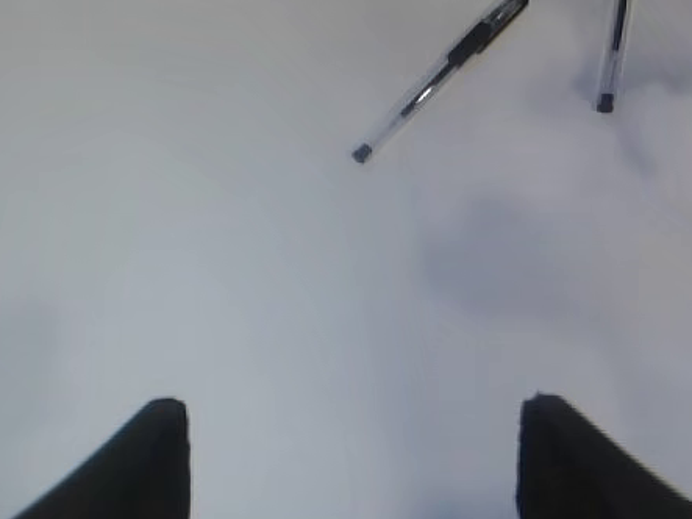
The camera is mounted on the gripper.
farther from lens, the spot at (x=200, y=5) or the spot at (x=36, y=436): the spot at (x=200, y=5)
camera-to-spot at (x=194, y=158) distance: 42.7 centimetres
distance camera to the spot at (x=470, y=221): 42.6 centimetres
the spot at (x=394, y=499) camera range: 38.7 centimetres
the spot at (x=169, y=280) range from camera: 40.9 centimetres
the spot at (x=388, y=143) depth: 43.5 centimetres
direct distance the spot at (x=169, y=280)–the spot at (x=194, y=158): 7.0 centimetres
